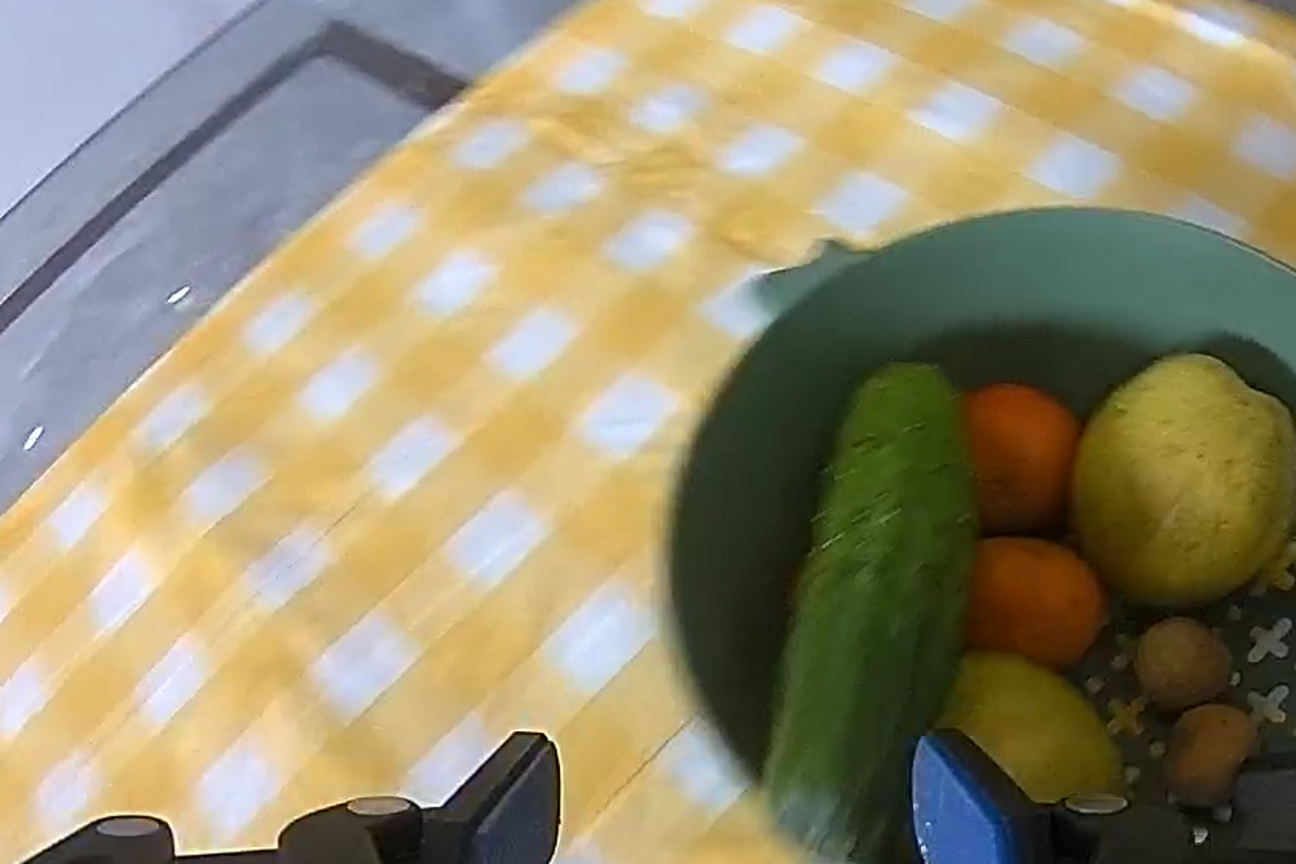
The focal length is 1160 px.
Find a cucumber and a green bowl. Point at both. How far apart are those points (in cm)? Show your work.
Cucumber: at (878, 625), depth ~ 23.7 cm
Green bowl: at (1057, 304), depth ~ 32.7 cm
Gap in the image plane ~ 10.4 cm
Depth gap = 32.7 - 23.7 = 9.0 cm
Distance = sqrt(gap in the image plane**2 + depth gap**2) = sqrt(10.4**2 + 9.0**2) = 13.8 cm
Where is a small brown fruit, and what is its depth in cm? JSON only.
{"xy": [1177, 661], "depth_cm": 29.1}
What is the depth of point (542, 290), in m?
0.446
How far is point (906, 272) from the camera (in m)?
0.318
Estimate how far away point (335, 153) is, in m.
1.241
